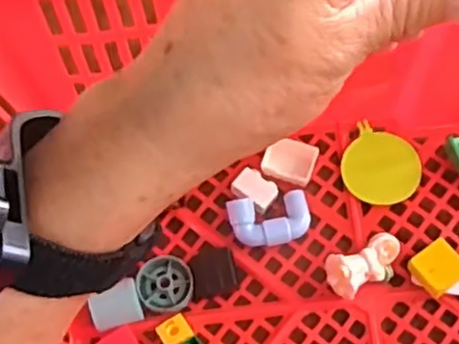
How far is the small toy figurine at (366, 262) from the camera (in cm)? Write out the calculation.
Endpoints: (326, 282), (400, 245)
True size: about 5.8 cm
Size in the image = sqrt((400 - 326)^2 + (282 - 245)^2) = 83 px
Focal length: about 670 px
Depth = focal length * true size / size in the image = 670 * 5.8 / 83 = 46.8 cm
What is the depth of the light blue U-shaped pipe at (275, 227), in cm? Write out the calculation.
Endpoints: (229, 226), (310, 214)
True size: about 5.9 cm
Size in the image = sqrt((310 - 229)^2 + (226 - 214)^2) = 82 px
Depth = focal length * true size / size in the image = 670 * 5.9 / 82 = 48.2 cm
